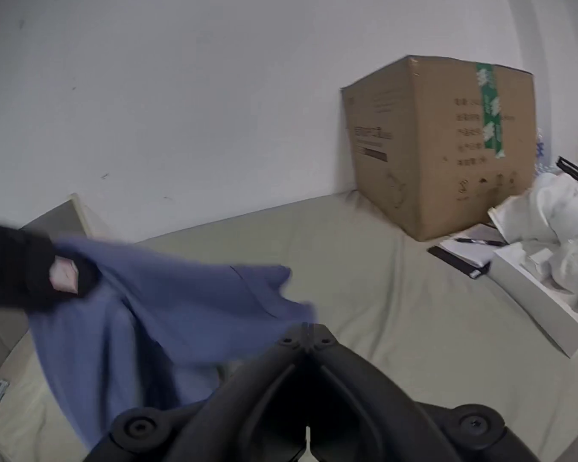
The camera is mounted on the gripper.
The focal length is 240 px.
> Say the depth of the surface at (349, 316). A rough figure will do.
around 43 cm
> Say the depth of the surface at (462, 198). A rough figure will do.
around 56 cm
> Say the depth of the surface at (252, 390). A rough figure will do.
around 6 cm
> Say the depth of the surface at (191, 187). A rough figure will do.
around 110 cm
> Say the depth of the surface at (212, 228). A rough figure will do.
around 106 cm
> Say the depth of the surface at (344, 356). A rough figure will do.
around 8 cm
